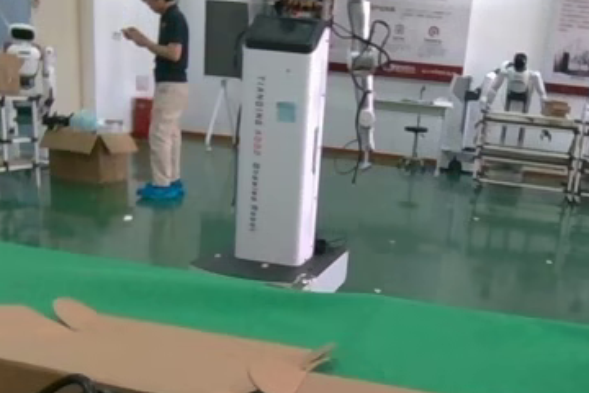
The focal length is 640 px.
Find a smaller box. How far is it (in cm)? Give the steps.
Pixel: (92, 158)
Edges: (50, 153), (128, 160)
Span in pixels = √((128 − 50)² + (160 − 153)²) = 78 px
Real span ≈ 60.6 cm
Depth = focal length × real span / span in pixels = 640 × 60.6 / 78 = 497.2 cm
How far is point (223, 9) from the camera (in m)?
6.611
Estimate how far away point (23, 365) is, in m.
0.462
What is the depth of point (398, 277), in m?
3.560
